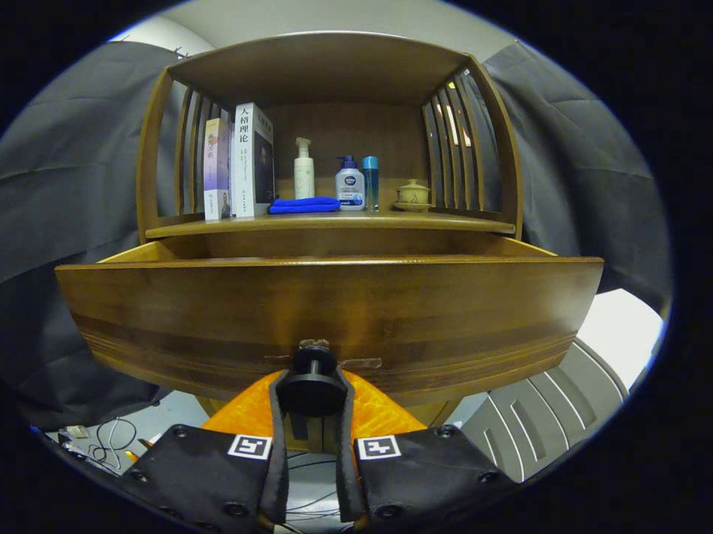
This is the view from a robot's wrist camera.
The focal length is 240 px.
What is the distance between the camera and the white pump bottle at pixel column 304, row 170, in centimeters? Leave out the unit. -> 46.4
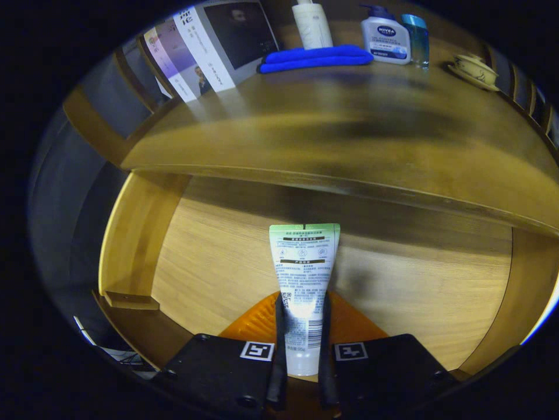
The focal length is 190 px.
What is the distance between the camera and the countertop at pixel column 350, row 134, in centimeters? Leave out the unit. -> 8.6
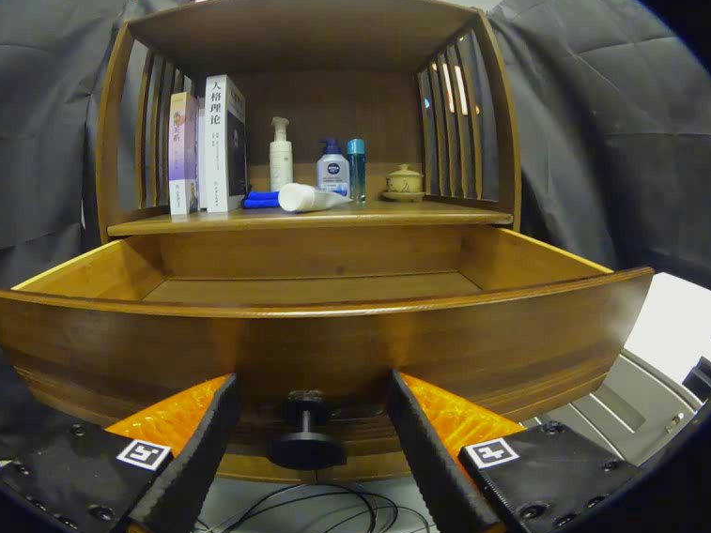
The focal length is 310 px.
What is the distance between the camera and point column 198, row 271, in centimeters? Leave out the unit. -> 41.6
